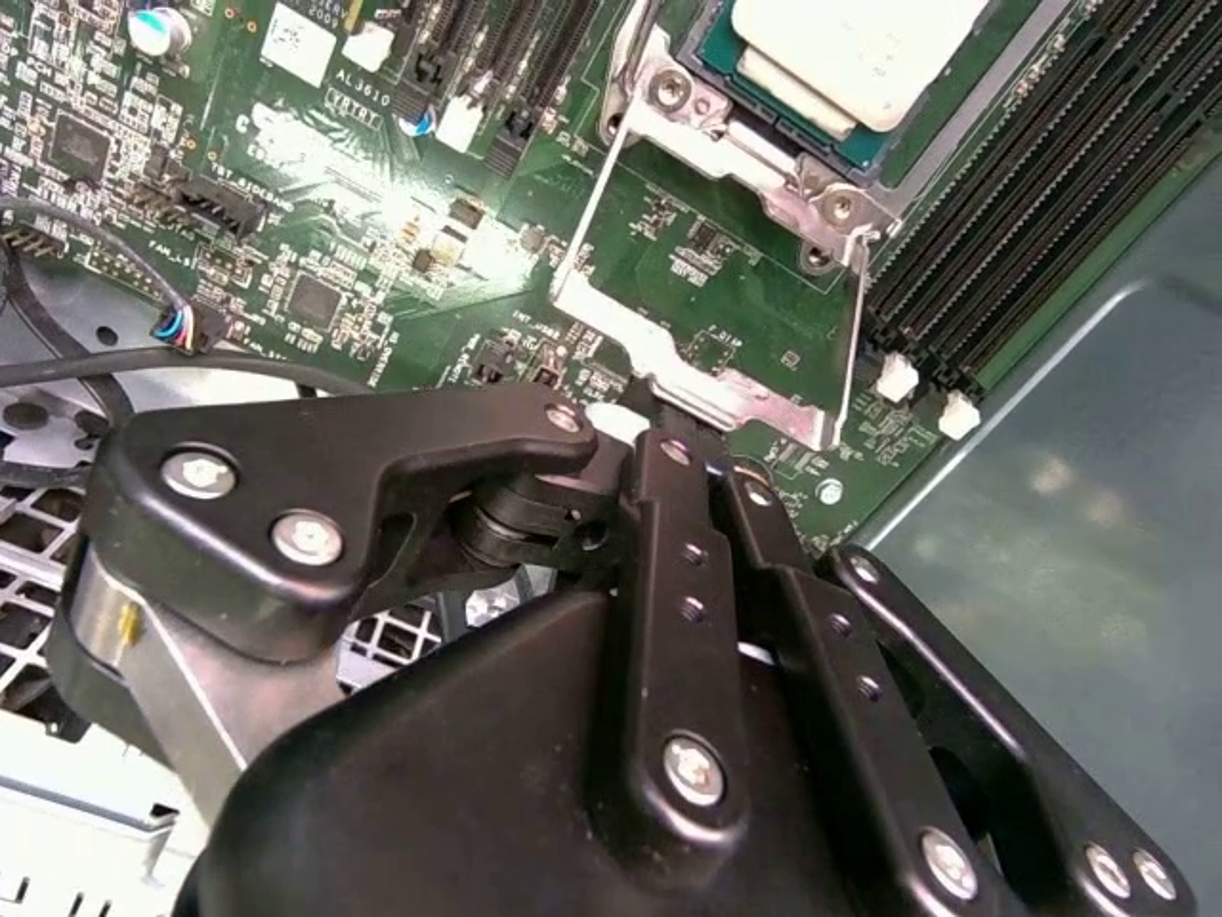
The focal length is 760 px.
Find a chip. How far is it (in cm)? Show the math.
Position in the image: (79, 151)
Opposite edges: (52, 141), (105, 156)
Size in the image = √((105 − 52)² + (156 − 141)²) = 55 px
Real size ≈ 1.2 cm
Depth = focal length × real size / size in the image = 760 × 1.2 / 55 = 16.6 cm
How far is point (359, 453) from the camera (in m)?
0.086
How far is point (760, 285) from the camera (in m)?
0.186
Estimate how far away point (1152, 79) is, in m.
0.159
